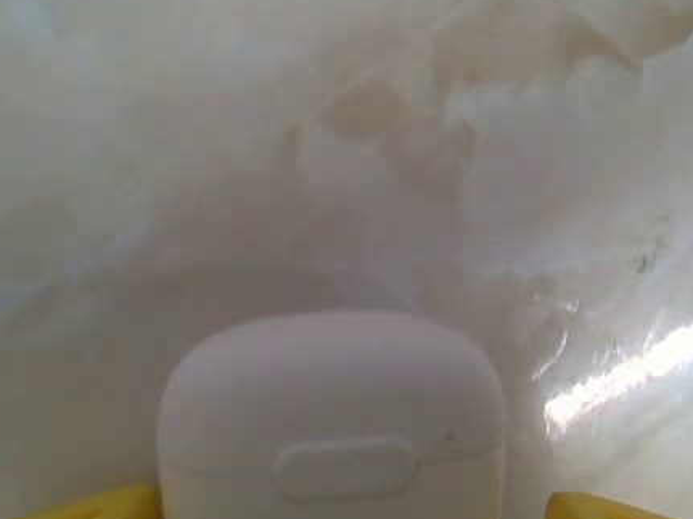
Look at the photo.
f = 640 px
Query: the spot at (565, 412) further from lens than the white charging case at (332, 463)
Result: Yep
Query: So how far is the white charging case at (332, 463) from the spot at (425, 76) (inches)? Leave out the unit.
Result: 2.1
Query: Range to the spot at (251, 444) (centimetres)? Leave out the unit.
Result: 7.3
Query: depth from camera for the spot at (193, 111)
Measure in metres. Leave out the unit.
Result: 0.087
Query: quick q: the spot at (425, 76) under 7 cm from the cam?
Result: Nope
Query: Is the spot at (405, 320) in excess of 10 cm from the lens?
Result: Nope
